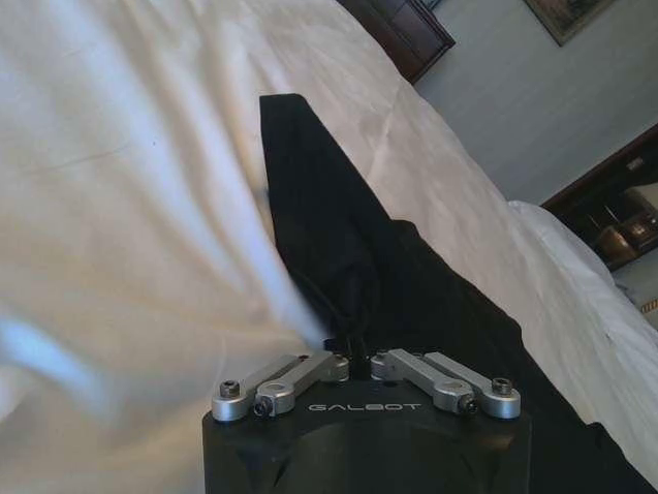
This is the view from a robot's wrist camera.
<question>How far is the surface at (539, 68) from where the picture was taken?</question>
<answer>The distance between the lens and the surface at (539, 68) is 9.9 ft.</answer>
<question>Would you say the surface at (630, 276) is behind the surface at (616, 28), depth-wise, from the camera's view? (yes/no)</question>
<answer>no</answer>
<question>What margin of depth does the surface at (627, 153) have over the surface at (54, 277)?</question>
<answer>Seen from the camera, the surface at (627, 153) lies further off than the surface at (54, 277) by about 9.7 ft.</answer>
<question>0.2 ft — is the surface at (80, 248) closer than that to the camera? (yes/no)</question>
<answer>no</answer>
